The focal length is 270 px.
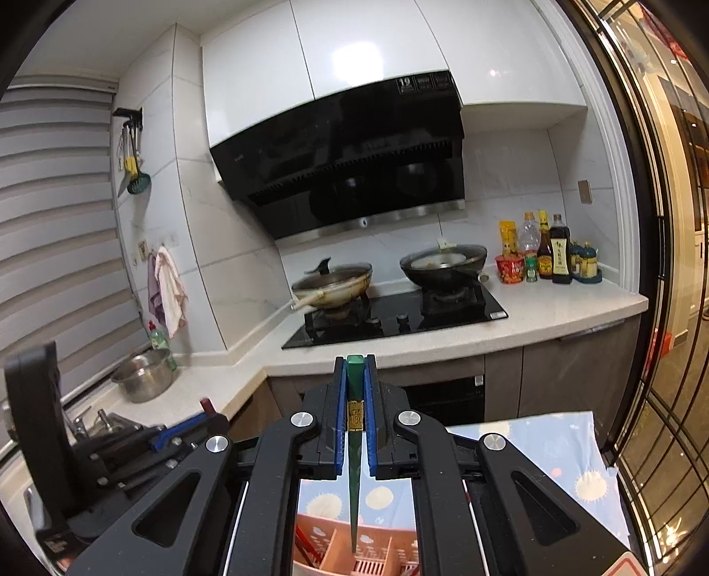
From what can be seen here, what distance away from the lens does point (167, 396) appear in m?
0.720

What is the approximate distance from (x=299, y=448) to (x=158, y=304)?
1025mm

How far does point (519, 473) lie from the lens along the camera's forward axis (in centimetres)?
5.0

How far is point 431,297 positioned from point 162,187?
1062mm

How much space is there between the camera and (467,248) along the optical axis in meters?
0.914

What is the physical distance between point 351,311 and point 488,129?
99.2cm

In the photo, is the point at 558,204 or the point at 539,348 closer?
the point at 539,348

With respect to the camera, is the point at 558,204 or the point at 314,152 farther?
the point at 558,204

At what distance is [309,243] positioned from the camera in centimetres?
130.0

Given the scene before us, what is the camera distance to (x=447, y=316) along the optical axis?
2.831 ft

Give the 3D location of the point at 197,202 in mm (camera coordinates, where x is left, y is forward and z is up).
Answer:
(555, 807, 335)

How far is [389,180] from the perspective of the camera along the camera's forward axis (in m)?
1.015

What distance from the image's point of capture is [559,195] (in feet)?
3.210

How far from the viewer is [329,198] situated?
1.093 metres

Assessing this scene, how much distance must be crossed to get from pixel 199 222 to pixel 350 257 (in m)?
0.700

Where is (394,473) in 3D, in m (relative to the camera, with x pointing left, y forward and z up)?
(-0.010, 0.064, -0.048)
